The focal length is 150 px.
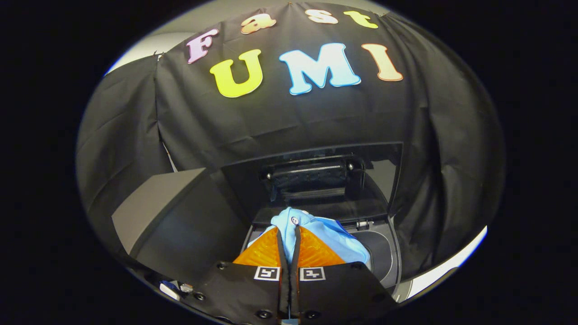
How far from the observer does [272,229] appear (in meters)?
0.127

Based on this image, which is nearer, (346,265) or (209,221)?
(346,265)

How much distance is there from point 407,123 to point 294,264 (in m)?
0.913

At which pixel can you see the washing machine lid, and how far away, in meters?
(316, 176), 0.265 meters

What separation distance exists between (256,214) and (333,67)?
2.573 ft

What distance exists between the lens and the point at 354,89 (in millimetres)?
576

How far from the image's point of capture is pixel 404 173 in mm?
770

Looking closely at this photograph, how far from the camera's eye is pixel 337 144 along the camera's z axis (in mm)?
732

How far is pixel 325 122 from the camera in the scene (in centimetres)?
68.9

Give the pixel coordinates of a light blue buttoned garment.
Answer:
[323,234]

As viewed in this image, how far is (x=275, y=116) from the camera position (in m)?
0.719

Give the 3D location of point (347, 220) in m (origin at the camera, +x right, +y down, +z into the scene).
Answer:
(0.133, 0.158, 0.318)

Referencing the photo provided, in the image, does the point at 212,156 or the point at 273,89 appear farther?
the point at 212,156

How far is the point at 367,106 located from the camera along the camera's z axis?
0.607 metres

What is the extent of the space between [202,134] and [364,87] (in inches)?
37.50

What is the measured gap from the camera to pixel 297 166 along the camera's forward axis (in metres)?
0.262

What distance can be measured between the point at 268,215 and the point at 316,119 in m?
0.562

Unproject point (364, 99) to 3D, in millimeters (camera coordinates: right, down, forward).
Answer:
(356, -374, 594)

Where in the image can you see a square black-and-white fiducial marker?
(267, 273)

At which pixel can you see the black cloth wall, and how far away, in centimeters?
(271, 117), 72.5 centimeters

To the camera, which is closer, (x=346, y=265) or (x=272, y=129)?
(x=346, y=265)
